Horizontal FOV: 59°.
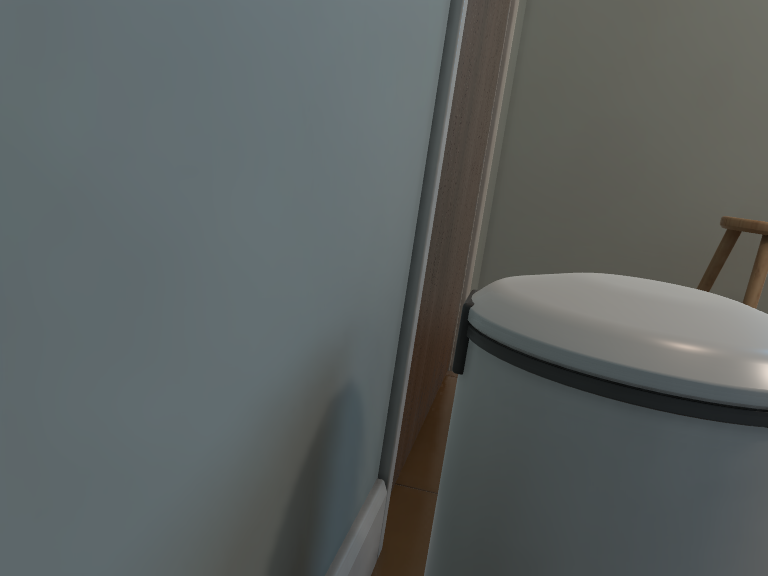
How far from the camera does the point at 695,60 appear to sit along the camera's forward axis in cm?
200.2

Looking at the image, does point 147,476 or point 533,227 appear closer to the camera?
point 147,476

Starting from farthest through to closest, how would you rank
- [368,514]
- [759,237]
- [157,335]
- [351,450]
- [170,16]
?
[759,237]
[368,514]
[351,450]
[157,335]
[170,16]

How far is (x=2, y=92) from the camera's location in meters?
0.14

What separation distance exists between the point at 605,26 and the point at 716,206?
630 millimetres

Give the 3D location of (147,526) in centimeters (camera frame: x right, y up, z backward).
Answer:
(-8.4, -8.5, -24.3)

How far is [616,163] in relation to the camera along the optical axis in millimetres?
2086

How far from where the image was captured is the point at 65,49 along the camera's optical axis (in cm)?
16.0

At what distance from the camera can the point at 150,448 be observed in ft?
0.77

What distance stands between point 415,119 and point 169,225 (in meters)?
0.42

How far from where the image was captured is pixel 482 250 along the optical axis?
210.9cm

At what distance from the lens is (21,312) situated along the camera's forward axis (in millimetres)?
161

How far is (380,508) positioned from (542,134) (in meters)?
1.63

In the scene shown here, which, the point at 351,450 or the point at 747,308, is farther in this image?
the point at 351,450

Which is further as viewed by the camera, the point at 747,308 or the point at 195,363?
the point at 747,308

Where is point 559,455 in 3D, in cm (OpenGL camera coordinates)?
(9.8, -9.4, -38.3)

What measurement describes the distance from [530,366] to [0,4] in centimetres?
31.8

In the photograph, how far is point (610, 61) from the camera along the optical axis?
2.05m

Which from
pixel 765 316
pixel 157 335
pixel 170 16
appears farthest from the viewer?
pixel 765 316

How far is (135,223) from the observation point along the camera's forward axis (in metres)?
0.20

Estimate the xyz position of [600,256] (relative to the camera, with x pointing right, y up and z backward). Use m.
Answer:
(0.674, 0.098, -2.133)

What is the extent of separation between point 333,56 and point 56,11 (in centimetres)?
21.3

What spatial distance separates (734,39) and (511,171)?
0.72 m
